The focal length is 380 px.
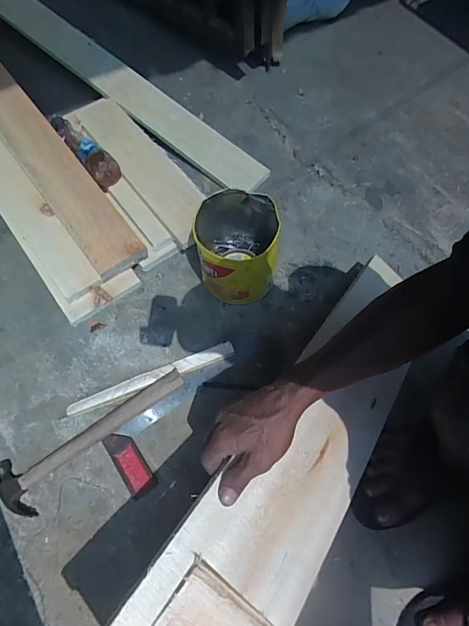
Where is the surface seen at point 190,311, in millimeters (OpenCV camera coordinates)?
(-85, -3, 730)

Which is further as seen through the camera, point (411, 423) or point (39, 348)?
point (39, 348)

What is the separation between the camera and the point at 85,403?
63.8 centimetres

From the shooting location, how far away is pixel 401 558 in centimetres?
55.0

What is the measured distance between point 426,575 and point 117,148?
0.923 metres

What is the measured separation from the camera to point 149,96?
35.52 inches

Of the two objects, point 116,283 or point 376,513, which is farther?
point 116,283

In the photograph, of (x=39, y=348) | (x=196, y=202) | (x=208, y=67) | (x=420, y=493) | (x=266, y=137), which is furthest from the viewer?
(x=208, y=67)

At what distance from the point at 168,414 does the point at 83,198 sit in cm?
42.9

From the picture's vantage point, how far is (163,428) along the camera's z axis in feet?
2.087

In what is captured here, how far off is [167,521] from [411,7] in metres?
1.277

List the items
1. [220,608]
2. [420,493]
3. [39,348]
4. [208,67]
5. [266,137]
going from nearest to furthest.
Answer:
[220,608] < [420,493] < [39,348] < [266,137] < [208,67]

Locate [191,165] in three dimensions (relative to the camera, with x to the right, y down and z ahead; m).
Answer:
(-0.096, -0.329, 0.851)

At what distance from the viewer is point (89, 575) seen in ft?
1.811

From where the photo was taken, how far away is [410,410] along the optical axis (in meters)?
0.603

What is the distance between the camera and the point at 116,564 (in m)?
0.555

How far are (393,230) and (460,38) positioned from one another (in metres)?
0.602

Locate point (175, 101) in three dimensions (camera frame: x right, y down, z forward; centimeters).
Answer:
(-14.1, -50.0, 90.3)

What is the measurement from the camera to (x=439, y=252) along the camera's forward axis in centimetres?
75.8

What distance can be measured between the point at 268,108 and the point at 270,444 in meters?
0.824

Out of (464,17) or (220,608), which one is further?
(464,17)

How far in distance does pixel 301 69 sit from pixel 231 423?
913 mm

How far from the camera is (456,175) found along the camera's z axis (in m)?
0.812
